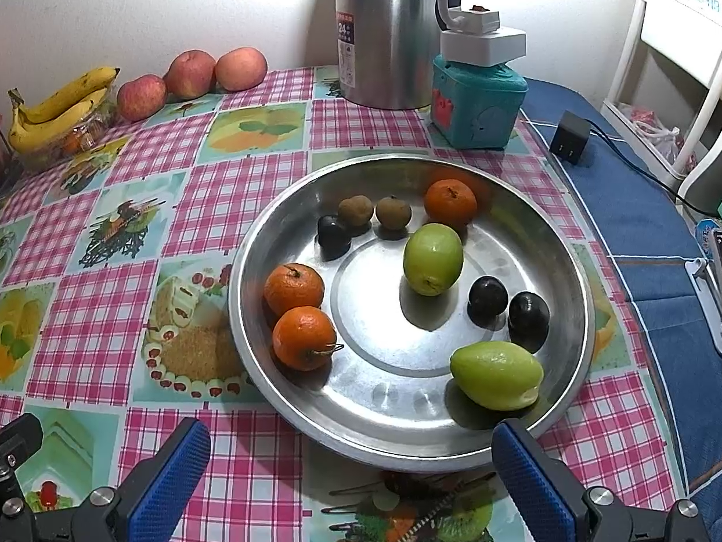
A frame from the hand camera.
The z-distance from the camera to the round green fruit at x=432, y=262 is 20.9 cm.
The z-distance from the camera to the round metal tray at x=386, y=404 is 20.2 cm.
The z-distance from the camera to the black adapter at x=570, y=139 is 29.6 cm.
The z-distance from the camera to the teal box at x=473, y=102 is 26.6 cm.
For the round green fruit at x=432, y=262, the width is 3.7 cm.
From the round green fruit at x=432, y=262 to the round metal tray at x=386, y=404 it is 8.8 cm.
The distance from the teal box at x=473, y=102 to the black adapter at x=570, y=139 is 13.2 cm.
